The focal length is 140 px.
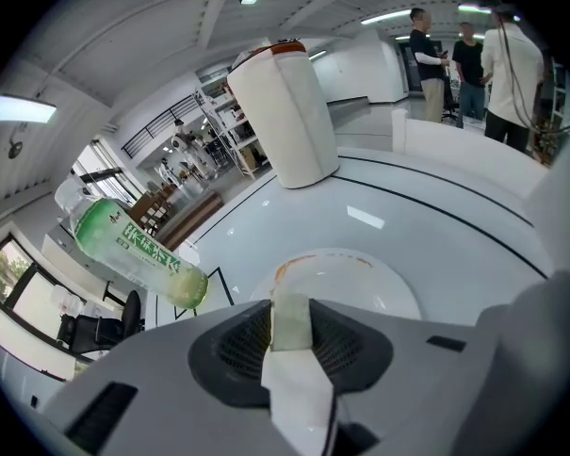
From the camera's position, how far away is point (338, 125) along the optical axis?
307.3cm

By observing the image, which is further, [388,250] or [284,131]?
[284,131]

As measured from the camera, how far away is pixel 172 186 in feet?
21.967

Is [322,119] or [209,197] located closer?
[322,119]

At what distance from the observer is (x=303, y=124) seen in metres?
0.177

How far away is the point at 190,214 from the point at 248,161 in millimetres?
1487

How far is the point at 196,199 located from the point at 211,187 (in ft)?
1.385

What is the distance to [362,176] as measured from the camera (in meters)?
0.208

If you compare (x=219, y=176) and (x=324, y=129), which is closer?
(x=324, y=129)

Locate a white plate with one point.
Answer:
[378,289]

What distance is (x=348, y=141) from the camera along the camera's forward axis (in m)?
2.282

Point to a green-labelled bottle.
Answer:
(137,255)

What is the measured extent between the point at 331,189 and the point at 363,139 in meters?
2.787

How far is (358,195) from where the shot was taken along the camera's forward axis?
0.608ft

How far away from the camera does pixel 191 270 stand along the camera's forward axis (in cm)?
16.7

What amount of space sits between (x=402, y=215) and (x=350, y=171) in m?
0.131

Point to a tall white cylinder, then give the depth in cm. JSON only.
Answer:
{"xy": [285, 114], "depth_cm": 16.4}

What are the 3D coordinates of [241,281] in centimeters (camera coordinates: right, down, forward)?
(-5.6, 6.8, 17.1)

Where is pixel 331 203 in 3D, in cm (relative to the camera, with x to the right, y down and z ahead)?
(6.6, -3.5, 19.7)

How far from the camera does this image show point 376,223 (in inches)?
5.72
